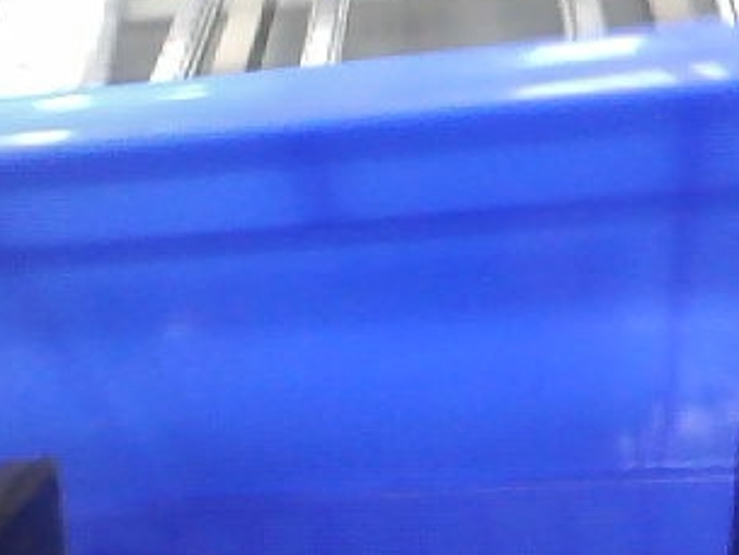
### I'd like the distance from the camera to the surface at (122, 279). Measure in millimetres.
Approximately 249 mm.

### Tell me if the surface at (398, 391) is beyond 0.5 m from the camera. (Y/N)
N.

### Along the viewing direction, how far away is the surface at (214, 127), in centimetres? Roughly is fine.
Maybe 21 cm.

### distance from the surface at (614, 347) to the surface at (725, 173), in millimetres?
63 mm

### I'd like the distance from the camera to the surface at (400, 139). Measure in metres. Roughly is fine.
About 0.21 m.

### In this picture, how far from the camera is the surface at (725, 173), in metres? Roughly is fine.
0.22 m.

